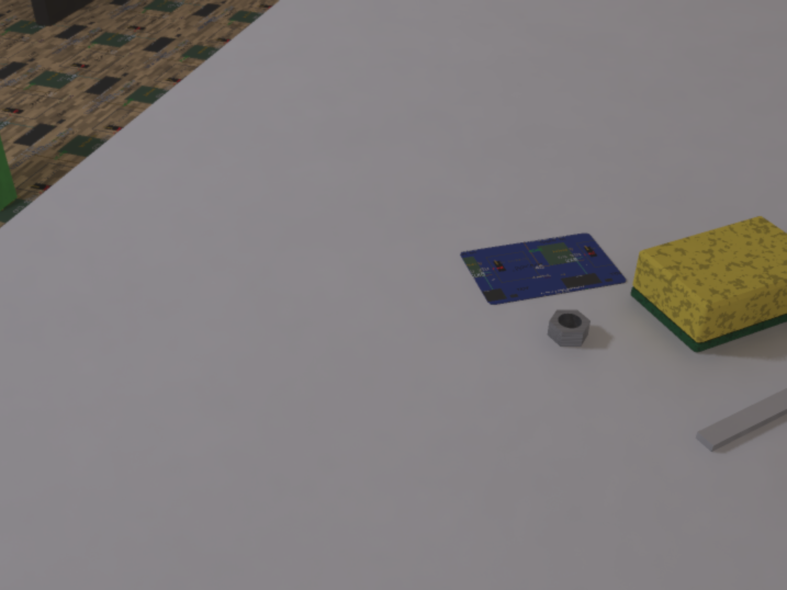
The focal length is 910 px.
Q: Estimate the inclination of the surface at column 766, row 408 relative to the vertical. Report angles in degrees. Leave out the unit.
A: 90
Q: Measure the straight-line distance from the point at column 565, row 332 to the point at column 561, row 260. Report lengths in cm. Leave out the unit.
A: 8.0
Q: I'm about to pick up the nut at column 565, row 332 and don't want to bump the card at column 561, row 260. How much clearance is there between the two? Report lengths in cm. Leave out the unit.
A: 2.5
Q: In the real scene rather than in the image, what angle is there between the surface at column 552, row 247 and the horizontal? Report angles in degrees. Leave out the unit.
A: 0
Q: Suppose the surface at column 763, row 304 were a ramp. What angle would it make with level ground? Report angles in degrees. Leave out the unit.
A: 90
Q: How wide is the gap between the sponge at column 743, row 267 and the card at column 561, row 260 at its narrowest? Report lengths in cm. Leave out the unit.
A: 1.0
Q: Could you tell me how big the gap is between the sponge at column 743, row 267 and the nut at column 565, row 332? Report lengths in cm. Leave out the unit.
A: 4.2
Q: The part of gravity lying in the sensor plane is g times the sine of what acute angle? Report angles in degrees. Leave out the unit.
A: 53
